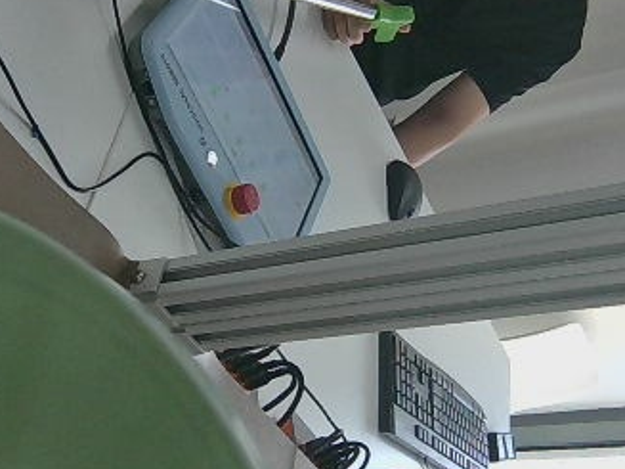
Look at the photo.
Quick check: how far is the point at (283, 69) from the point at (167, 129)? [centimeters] 29.8 centimeters
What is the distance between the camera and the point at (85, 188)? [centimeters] 68.7 centimeters
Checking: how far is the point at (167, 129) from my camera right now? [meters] 0.796 meters
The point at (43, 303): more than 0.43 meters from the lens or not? nope
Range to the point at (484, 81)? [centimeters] 157.0 centimeters
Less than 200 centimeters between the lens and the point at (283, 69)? yep
